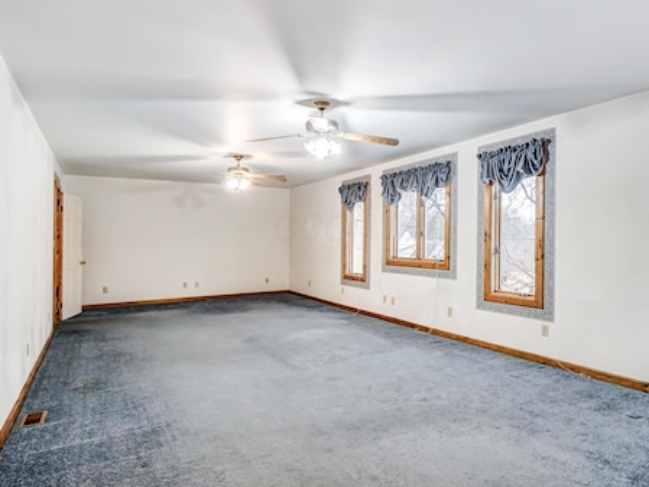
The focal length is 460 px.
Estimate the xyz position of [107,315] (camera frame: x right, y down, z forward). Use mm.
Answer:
(-3467, 1154, 7907)

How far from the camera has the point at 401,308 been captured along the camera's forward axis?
680cm

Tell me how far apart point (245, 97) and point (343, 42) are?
1.35 metres

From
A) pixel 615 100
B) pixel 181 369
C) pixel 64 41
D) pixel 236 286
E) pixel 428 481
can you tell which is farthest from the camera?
pixel 236 286

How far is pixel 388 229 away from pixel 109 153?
4052mm

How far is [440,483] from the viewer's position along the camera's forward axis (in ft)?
7.79

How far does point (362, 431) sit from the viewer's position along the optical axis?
9.99 feet

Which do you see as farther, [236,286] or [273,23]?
[236,286]

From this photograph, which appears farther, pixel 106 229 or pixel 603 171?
pixel 106 229

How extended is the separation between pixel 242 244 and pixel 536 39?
813cm

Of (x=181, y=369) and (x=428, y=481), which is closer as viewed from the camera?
(x=428, y=481)

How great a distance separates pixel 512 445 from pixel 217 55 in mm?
3058

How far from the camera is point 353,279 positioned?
8.08 m

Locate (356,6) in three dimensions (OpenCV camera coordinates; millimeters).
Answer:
(169, -1236, 2373)

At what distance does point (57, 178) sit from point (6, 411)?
4.49 metres

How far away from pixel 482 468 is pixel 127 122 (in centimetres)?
438

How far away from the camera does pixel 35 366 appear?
4655 millimetres

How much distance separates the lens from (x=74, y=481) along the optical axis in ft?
8.34

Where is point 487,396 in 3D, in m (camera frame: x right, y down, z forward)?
(1.30, 1.21, 3.62)

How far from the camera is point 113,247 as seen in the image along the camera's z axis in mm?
8958

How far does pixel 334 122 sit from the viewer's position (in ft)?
14.7

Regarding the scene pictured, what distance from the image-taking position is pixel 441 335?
590 cm

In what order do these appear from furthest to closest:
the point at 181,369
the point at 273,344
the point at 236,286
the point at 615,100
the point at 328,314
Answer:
the point at 236,286 → the point at 328,314 → the point at 273,344 → the point at 181,369 → the point at 615,100
